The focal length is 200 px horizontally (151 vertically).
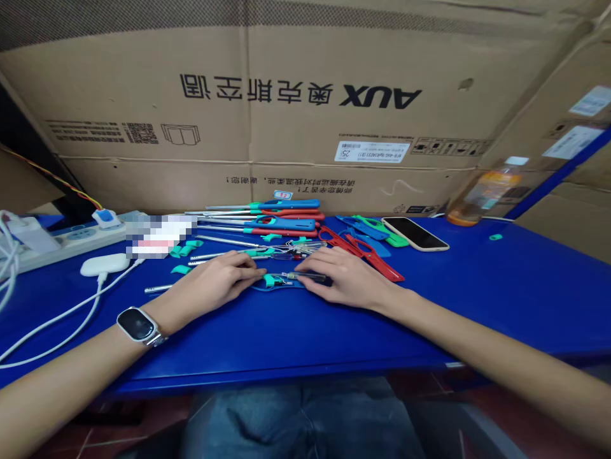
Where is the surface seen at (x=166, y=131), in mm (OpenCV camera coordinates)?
(-242, -225, 328)

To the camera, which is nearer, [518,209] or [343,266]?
[343,266]

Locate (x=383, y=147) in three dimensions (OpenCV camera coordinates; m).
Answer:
(0.151, -0.212, 0.425)

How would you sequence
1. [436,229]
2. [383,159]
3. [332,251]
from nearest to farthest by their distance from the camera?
[332,251] → [383,159] → [436,229]

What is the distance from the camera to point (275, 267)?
0.347m

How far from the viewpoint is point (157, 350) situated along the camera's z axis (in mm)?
206

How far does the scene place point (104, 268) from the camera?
279 mm

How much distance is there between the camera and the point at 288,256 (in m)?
0.369

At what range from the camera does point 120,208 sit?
42.4cm

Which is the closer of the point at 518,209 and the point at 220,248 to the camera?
the point at 220,248

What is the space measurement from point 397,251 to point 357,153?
27.1cm

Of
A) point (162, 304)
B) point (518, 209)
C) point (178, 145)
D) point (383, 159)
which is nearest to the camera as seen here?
point (162, 304)

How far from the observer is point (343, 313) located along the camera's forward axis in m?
0.280

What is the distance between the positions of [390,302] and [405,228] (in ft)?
1.180

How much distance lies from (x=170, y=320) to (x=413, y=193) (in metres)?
0.581

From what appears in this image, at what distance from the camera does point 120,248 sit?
333mm

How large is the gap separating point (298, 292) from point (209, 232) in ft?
0.857

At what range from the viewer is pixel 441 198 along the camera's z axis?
57.4cm

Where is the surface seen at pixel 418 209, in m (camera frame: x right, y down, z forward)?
(0.298, -0.072, 0.591)

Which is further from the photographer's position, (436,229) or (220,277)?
(436,229)

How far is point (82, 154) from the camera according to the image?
329 mm

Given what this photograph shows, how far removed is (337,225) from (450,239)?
10.63 inches

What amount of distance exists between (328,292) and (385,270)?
0.149 metres
